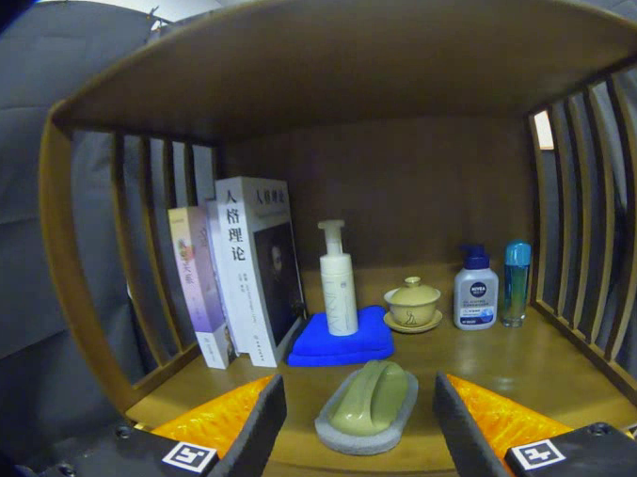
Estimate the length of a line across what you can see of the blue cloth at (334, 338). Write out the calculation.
True size ≈ 12.5 cm
Edge pixels: (294, 344), (390, 331)
Size in the image = √((390 - 294)² + (344 - 331)²) = 97 px
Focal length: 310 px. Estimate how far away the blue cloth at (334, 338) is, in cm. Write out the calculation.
Distance from the camera = focal length × true size / size in the image = 310 × 12.5 / 97 = 39.9 cm
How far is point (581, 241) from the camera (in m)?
0.31
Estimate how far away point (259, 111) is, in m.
0.33
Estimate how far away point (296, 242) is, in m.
0.50
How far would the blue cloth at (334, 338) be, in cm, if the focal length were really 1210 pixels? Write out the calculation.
Distance from the camera = focal length × true size / size in the image = 1210 × 12.5 / 97 = 155.9 cm
